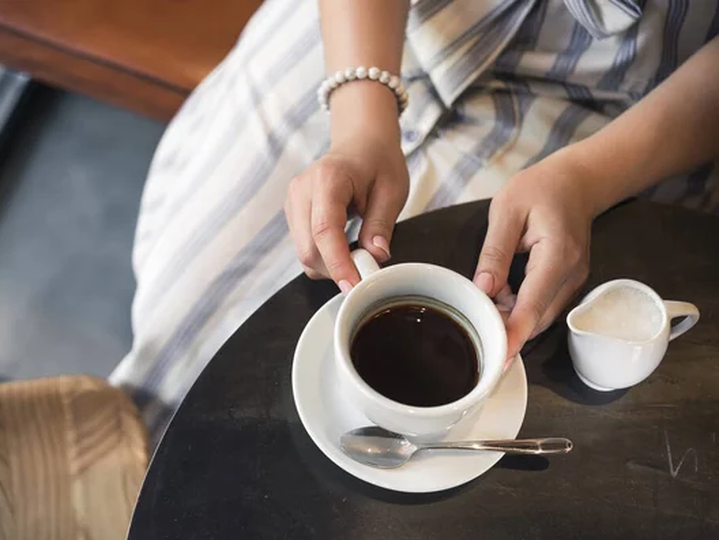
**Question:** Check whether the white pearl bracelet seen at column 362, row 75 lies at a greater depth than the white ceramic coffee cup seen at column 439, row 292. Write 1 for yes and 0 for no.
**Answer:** 1

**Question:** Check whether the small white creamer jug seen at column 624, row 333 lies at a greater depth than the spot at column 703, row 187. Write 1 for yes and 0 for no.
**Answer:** 0

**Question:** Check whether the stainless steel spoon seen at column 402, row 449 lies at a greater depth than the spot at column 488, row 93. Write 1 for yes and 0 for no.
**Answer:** 0

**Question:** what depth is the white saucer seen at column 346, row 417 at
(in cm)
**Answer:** About 69.4 centimeters

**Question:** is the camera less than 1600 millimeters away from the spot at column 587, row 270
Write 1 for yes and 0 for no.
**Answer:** 1

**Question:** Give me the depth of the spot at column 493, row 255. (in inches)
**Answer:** About 28.1 inches

